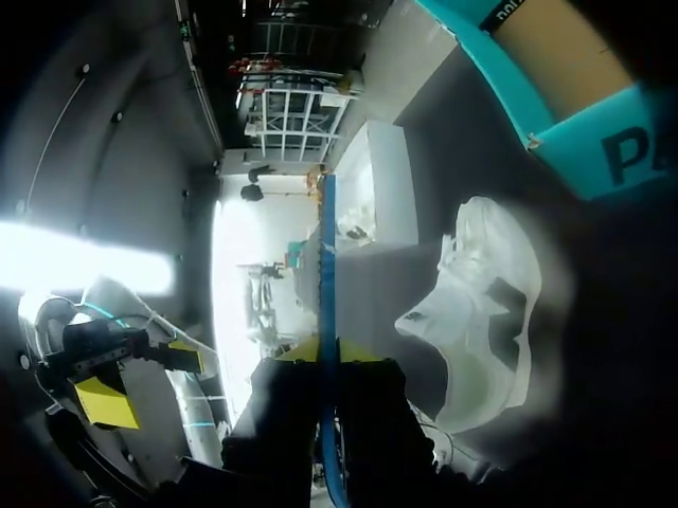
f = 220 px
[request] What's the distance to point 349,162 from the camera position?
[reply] 0.6m
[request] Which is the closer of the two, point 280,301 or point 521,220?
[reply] point 521,220
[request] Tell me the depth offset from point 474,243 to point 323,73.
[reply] 2.2m
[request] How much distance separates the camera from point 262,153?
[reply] 4.7m
